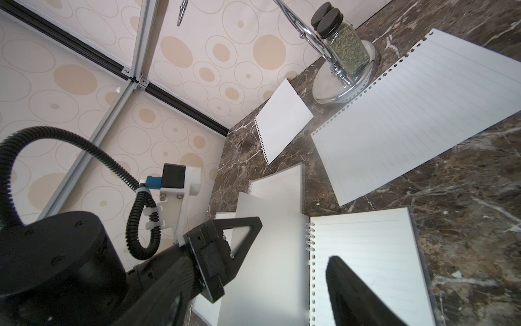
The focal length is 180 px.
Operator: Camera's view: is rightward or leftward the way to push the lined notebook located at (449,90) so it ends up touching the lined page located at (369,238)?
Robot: leftward
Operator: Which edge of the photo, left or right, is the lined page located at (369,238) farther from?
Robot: left
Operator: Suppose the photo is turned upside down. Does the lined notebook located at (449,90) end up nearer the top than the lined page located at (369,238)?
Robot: no
